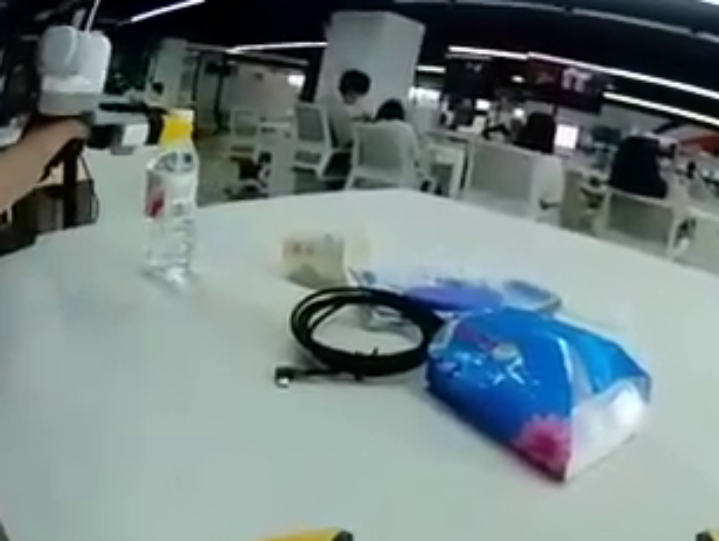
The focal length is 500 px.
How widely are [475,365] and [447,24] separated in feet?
20.377

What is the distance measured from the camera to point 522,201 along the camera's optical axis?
3440 mm

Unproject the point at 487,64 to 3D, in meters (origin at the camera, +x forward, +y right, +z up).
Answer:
(5.165, 1.309, 2.348)

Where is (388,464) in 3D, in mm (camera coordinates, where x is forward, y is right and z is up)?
(284, 14, -116)

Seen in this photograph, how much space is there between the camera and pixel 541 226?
111.1cm

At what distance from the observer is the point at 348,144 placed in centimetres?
397.8

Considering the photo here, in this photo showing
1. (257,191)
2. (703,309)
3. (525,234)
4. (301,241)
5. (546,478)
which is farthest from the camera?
(257,191)

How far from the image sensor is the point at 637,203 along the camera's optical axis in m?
2.936

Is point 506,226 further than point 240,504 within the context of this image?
Yes

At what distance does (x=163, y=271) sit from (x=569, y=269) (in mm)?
614

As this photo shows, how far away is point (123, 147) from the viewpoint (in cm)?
43.7

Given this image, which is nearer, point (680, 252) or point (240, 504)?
point (240, 504)

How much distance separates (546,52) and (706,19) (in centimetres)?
193.3

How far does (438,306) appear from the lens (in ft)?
1.633

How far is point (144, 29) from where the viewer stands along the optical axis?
17.424 ft

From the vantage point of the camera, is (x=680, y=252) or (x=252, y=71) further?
(x=252, y=71)

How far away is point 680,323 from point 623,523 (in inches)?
17.40

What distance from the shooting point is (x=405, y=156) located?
12.152 feet

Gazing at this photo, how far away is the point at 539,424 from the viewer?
11.04 inches

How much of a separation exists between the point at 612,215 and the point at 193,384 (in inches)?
128.26

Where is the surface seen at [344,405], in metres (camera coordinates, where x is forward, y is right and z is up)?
(0.342, -0.013, -0.093)

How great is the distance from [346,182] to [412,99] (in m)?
2.252

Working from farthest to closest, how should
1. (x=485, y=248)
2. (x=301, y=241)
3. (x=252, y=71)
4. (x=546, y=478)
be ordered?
1. (x=252, y=71)
2. (x=485, y=248)
3. (x=301, y=241)
4. (x=546, y=478)
